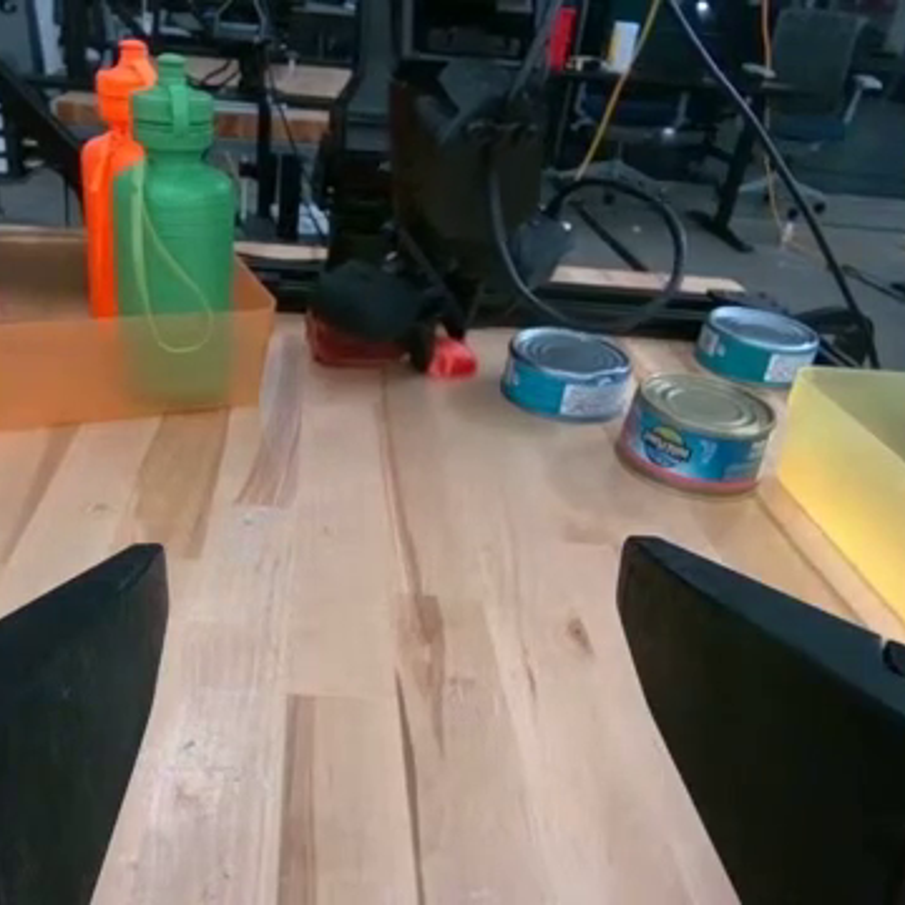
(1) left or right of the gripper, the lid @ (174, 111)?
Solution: left
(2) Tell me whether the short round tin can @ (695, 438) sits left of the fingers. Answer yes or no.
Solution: no
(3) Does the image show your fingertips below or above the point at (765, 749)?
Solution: above
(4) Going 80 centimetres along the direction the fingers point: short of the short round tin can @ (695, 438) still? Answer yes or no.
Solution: no
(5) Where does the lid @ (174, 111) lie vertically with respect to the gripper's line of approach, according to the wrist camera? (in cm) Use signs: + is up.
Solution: 7.1
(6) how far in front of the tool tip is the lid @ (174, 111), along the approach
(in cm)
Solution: 39.2
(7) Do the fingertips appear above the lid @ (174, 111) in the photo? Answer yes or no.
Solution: no
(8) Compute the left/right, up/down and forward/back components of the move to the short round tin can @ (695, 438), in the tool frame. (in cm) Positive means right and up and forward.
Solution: [19.2, -10.2, 33.8]
